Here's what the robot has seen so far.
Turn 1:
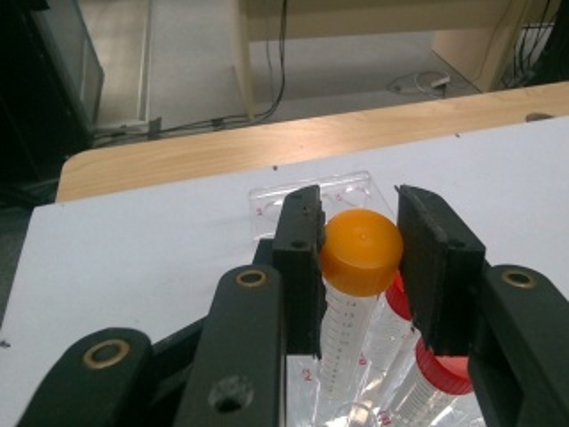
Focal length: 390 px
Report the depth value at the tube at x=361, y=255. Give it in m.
0.10 m.
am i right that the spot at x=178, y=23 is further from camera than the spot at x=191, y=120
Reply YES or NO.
YES.
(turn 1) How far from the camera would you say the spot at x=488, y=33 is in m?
1.59 m.
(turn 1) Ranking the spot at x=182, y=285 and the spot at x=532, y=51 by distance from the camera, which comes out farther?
The spot at x=532, y=51.
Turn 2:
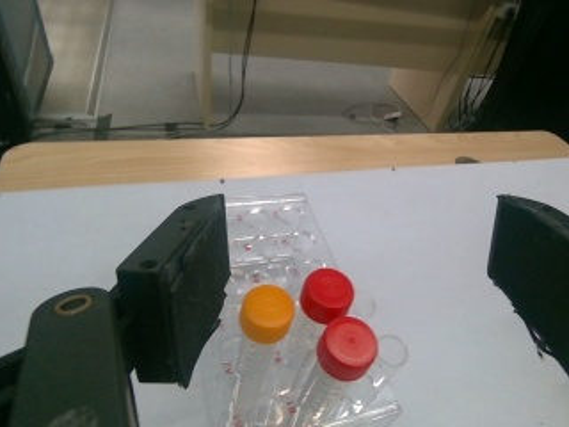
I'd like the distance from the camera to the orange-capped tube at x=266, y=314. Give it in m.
0.15 m.
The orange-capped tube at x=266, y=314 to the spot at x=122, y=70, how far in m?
2.08 m.
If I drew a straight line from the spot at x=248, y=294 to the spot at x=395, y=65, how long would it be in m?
1.67 m.
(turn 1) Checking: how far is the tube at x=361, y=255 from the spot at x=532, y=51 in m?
1.92 m.
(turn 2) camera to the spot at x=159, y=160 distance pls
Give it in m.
0.43 m.
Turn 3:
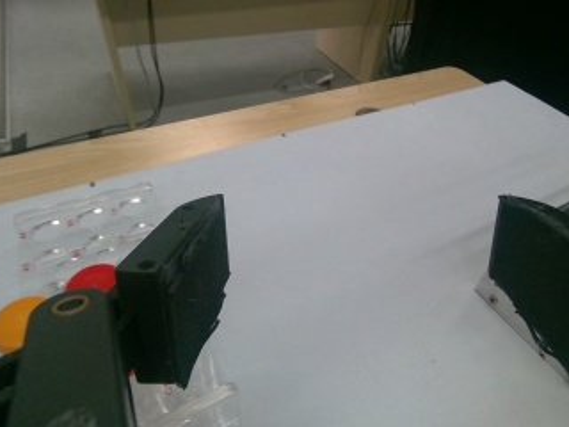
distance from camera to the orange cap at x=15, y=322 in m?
0.14 m.
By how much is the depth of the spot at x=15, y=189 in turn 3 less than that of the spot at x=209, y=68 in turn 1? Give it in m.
1.62 m.
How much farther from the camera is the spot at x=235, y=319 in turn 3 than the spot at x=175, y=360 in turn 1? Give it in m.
0.21 m.
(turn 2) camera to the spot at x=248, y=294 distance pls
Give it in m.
0.15 m.
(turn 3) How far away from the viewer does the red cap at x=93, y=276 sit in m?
0.15 m.
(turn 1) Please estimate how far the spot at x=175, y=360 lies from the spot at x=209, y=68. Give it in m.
2.12 m.
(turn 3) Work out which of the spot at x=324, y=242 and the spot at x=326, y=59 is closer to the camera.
The spot at x=324, y=242.
